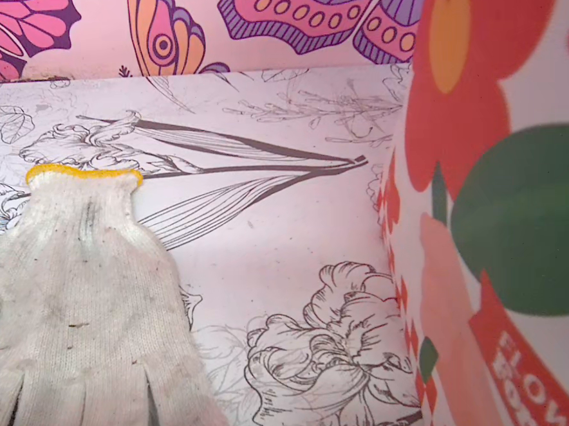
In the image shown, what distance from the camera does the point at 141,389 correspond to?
0.173 m

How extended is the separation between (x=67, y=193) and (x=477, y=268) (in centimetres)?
22.4

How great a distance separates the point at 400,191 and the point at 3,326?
0.197 m

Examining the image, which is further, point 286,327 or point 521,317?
point 286,327

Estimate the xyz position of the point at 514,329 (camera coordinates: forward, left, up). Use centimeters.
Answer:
(11.4, -5.1, -2.6)

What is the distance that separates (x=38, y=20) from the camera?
0.383 meters

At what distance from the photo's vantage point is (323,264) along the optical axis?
0.249 meters

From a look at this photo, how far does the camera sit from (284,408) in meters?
0.187

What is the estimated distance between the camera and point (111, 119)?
1.118 ft

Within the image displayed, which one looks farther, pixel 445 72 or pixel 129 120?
pixel 129 120

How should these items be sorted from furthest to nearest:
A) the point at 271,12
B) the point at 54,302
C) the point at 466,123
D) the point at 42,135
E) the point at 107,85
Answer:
1. the point at 271,12
2. the point at 107,85
3. the point at 42,135
4. the point at 54,302
5. the point at 466,123

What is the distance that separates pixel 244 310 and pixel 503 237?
5.24 inches

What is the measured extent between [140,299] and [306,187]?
0.133m

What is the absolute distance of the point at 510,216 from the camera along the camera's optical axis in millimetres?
112

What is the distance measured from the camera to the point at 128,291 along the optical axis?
8.26 inches

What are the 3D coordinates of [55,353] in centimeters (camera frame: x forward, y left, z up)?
(18.0, 10.6, -6.1)

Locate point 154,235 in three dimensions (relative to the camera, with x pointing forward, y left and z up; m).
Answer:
(0.244, 0.077, -0.012)

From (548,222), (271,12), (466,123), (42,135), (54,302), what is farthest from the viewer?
(271,12)

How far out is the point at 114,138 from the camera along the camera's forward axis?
0.323 metres

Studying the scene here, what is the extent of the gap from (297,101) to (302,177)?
92mm

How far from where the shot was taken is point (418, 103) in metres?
0.170

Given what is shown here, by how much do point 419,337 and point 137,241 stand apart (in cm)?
14.8

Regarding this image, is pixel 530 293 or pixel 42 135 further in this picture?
pixel 42 135
